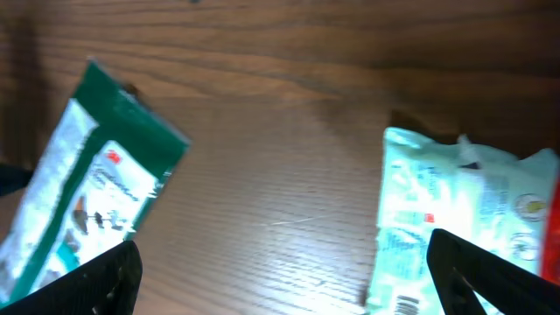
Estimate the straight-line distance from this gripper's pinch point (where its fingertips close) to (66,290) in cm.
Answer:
5.7

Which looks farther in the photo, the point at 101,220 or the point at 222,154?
the point at 101,220

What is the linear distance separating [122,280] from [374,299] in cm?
14.1

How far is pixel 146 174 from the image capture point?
249 mm

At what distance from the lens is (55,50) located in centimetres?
28.6

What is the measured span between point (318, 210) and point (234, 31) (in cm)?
14.8

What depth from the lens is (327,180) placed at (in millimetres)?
195

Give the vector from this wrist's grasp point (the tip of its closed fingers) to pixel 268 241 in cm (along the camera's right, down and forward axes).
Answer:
(-0.6, 2.9, 11.6)

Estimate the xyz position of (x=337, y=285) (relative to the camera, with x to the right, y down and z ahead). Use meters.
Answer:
(0.041, 0.089, 0.194)

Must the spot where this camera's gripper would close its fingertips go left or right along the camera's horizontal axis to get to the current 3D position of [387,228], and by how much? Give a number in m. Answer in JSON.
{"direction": "right", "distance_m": 0.065}

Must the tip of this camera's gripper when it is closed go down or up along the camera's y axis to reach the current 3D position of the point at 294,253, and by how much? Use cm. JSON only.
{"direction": "down", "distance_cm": 3.5}

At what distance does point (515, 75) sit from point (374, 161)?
90mm

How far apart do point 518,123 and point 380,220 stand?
0.094 metres

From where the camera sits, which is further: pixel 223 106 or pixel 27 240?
pixel 27 240

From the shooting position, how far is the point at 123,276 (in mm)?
85

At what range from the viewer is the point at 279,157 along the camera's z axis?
0.206 metres

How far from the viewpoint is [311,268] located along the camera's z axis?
0.656 feet

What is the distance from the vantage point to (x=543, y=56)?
0.153 m

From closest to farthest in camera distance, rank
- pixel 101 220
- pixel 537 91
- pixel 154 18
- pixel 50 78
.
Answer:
pixel 537 91 → pixel 154 18 → pixel 101 220 → pixel 50 78

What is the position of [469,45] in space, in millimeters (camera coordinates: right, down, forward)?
(112, -64, 164)

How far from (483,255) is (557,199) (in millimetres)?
103

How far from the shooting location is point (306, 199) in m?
0.200

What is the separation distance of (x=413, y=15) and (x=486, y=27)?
4.0 cm

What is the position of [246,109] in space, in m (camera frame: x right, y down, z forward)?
(-0.023, -0.035, 0.214)

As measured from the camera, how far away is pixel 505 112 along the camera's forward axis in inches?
6.26

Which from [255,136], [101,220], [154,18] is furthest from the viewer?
[101,220]

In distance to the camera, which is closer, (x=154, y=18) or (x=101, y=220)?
(x=154, y=18)
